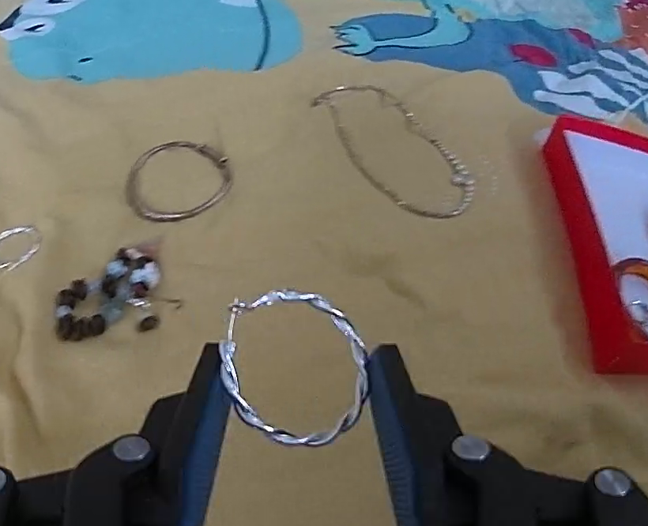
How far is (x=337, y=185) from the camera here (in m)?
0.32

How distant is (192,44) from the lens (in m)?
0.42

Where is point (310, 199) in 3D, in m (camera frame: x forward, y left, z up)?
(0.309, 0.009, 0.041)

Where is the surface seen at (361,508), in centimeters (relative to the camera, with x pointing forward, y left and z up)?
(18.9, -1.7, -10.5)

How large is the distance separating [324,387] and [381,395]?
128 mm

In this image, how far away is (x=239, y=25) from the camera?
1.491ft

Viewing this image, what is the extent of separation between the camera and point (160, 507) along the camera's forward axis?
0.221 ft

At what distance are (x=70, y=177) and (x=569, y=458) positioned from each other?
1.139ft

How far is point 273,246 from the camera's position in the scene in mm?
282

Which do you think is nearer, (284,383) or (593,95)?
(284,383)

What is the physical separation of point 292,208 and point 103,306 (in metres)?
0.13

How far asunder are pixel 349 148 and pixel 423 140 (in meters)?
0.06

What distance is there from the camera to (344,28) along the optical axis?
46.4cm

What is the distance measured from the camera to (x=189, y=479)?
0.244ft

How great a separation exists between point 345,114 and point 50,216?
0.23 meters

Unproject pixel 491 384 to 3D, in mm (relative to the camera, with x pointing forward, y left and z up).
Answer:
(236, -87, -63)

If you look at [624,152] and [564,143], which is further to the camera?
[624,152]

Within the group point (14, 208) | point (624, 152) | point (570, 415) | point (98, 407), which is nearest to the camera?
point (98, 407)

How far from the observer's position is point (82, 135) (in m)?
0.32

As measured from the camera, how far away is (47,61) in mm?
383

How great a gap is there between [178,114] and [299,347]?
21.1 cm

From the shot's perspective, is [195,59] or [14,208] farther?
[195,59]

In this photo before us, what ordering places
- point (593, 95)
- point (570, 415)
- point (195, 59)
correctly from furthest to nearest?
1. point (593, 95)
2. point (195, 59)
3. point (570, 415)
